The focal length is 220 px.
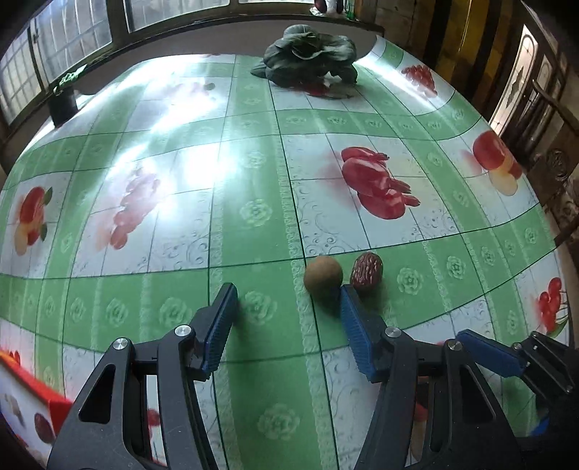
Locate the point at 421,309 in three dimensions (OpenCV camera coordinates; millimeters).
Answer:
(90, 49, 124)

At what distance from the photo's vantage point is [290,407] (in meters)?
0.095

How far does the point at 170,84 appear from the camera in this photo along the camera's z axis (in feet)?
0.861

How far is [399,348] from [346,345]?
0.054 metres

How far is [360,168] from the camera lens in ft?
0.628

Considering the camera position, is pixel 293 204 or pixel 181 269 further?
pixel 293 204

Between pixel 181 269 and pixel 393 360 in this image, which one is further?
pixel 181 269

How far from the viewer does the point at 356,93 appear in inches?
11.55

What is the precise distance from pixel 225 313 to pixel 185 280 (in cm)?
5.2

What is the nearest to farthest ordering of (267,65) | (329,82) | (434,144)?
1. (434,144)
2. (267,65)
3. (329,82)

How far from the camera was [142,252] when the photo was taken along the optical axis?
0.461 ft

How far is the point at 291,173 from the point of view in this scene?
7.20 inches

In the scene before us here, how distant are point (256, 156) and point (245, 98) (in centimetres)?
14.4

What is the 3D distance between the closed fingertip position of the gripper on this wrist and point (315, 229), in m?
0.050

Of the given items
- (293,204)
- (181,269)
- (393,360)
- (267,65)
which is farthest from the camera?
(267,65)

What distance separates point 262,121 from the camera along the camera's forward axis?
230 millimetres

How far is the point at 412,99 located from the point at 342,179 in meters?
0.255

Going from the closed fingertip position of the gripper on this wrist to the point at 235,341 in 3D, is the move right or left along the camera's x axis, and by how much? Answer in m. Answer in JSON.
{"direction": "left", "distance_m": 0.029}

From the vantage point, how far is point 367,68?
1.126 feet

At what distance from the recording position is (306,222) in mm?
157

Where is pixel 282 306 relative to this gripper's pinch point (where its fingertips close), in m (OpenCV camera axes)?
(-0.003, 0.006, -0.004)

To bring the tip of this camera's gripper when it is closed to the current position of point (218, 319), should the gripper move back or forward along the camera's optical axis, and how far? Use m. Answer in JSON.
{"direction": "back", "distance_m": 0.044}

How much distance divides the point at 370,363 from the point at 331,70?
0.404 m

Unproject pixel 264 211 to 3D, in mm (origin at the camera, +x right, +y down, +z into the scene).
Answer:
(-16, -18, 161)

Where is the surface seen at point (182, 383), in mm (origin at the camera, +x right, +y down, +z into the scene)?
(-31, 44, 50)

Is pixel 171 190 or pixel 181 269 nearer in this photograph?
pixel 181 269

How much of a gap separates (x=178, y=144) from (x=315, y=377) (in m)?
0.245
